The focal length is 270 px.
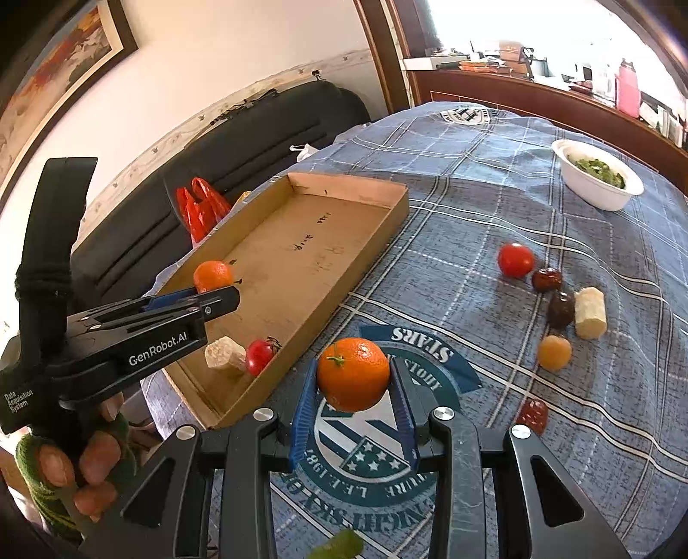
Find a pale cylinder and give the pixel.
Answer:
[590, 312]

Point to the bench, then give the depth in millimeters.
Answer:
(495, 224), 248 millimeters

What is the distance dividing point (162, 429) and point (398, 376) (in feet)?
0.832

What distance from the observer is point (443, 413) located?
7.6 cm

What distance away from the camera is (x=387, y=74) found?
3.468 ft

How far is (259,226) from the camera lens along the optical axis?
356mm

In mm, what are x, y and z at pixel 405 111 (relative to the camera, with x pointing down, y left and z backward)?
(-453, -134, -525)

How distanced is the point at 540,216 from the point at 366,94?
4.887ft

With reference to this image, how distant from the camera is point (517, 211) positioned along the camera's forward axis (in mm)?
249

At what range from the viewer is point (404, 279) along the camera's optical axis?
23.7cm

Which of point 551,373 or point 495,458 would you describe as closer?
point 495,458

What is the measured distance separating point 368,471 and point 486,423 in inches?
3.31

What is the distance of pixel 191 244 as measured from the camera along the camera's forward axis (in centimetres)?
104.3

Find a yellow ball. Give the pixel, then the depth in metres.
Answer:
(554, 353), 0.140 metres

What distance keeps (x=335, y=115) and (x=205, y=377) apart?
130.2cm

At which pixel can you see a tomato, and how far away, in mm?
(515, 259), 192 mm

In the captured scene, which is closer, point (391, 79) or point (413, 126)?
point (413, 126)

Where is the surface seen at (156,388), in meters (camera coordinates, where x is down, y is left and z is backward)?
(0.105, 0.221, -0.227)

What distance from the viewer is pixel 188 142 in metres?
0.981

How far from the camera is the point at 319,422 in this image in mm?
176

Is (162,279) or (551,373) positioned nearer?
(551,373)
